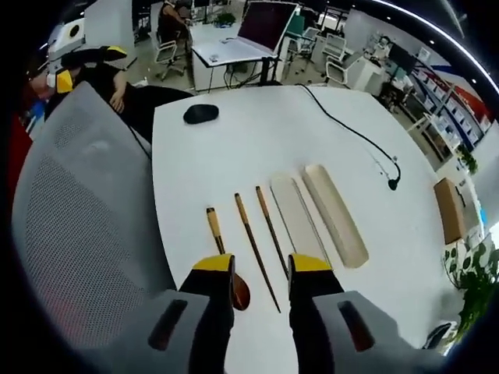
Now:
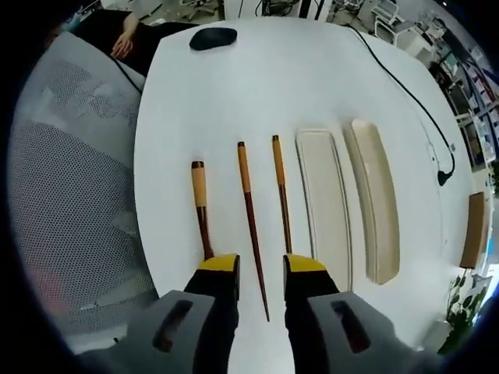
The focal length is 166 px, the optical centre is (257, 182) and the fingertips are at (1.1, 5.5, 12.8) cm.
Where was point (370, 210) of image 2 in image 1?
[331, 222]
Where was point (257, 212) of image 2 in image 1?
[255, 235]
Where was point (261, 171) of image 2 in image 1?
[253, 210]
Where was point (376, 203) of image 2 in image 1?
[334, 217]
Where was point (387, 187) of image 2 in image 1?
[340, 204]
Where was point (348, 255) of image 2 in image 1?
[323, 254]
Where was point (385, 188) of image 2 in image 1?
[339, 205]
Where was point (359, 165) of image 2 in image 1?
[315, 195]
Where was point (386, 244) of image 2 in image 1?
[351, 241]
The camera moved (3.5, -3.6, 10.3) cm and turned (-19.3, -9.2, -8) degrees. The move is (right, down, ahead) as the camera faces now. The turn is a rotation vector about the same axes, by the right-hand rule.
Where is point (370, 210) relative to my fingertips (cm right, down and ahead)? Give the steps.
Match in image 1: (331, 222)
Lens distortion: large, but it mostly cancels out here
With the camera's turn undone = (331, 222) rotated by (19.3, 9.2, 8) degrees = (360, 179)
Shift in y = 179 - 210 = -31 px
Pixels from centre = 179 - 182 = -3 px
Depth = (focal length * move down - pixels from centre * move ahead) / shift = (166 * (-3.6) - (-3) * 10.3) / (-31) = (-597.6 - (-30.9)) / (-31) = -566.7 / (-31) = 18.3 cm
Right of the camera ~ 15.2 cm
Down from the camera ~ 3.9 cm
Offset = (right, down, depth) - fingertips = (15.2, 3.9, 18.3) - (1.1, 5.5, 12.8) = (14.1, -1.6, 5.5) cm
Is that point where the fingertips would close? no
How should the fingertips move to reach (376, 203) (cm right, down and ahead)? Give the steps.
Match in image 1: (334, 217)
Lens distortion: large, but it mostly cancels out here
With the camera's turn undone = (334, 217) rotated by (19.3, 9.2, 8) degrees = (365, 174)
Shift in y = 174 - 203 = -29 px
Pixels from centre = 174 - 182 = -8 px
Depth = (focal length * move down - pixels from centre * move ahead) / shift = (166 * (-3.6) - (-8) * 10.3) / (-29) = (-597.6 - (-82.4)) / (-29) = -515.2 / (-29) = 17.8 cm
Right of the camera ~ 15.8 cm
Down from the camera ~ 2.9 cm
Offset = (right, down, depth) - fingertips = (15.8, 2.9, 17.8) - (1.1, 5.5, 12.8) = (14.7, -2.6, 5.0) cm
Is that point where the fingertips would close? no
